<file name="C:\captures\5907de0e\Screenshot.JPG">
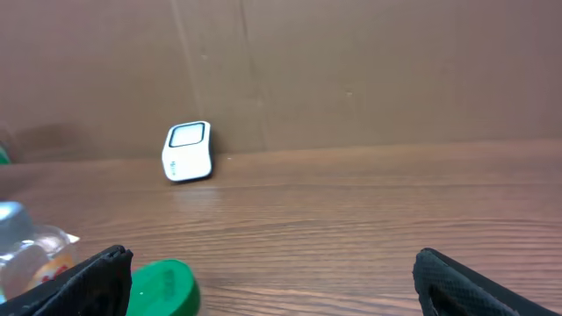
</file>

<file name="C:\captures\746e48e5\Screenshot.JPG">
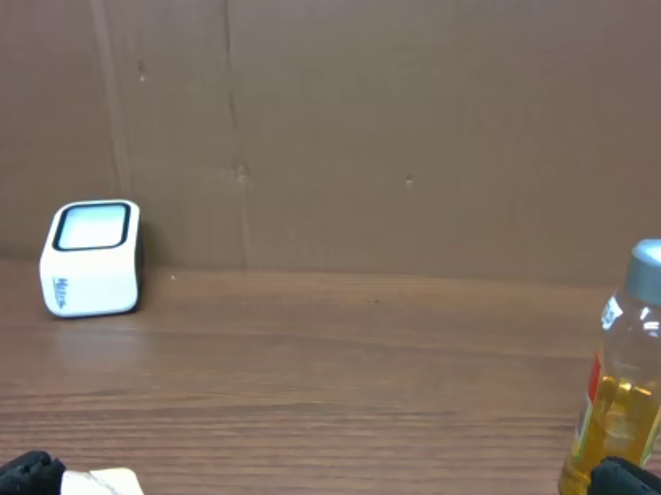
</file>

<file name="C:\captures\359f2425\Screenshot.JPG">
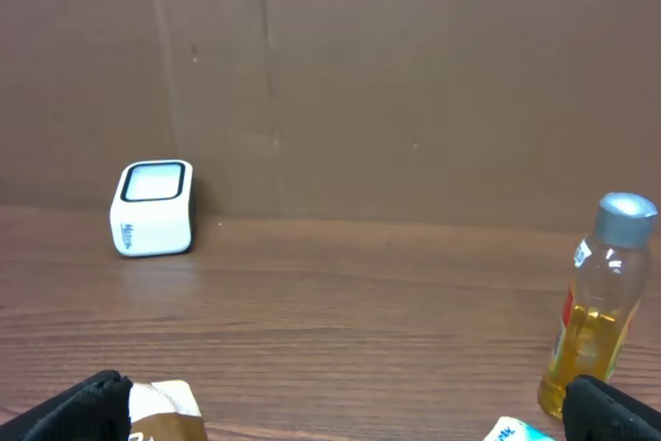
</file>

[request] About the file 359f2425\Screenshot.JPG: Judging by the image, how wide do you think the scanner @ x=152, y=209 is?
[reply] Measured across, the scanner @ x=152, y=209 comes to 9.2 cm.
